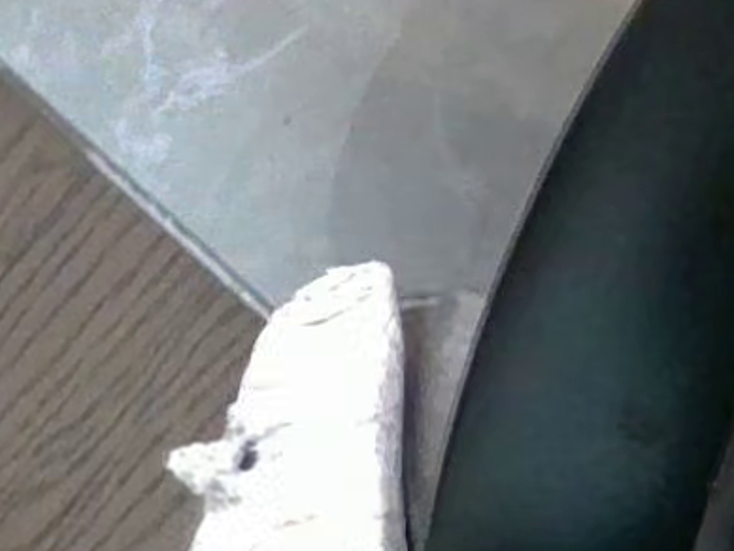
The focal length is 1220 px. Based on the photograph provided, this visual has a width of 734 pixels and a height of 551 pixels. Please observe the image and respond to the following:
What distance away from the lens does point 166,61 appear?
0.47m

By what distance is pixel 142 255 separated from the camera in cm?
46.8

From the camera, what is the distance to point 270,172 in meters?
0.46

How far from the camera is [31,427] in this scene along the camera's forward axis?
474mm

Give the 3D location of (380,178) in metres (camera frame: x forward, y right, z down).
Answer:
(0.454, 0.005, -0.035)

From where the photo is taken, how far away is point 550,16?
44.7 centimetres

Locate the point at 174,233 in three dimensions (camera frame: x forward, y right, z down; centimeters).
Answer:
(46.6, -7.2, -1.5)

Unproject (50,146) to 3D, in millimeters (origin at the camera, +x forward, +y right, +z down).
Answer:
(475, -120, -48)

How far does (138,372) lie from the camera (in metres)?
0.47

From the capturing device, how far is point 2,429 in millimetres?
476

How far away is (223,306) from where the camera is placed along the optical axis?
463 millimetres

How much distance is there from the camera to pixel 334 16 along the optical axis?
459 millimetres
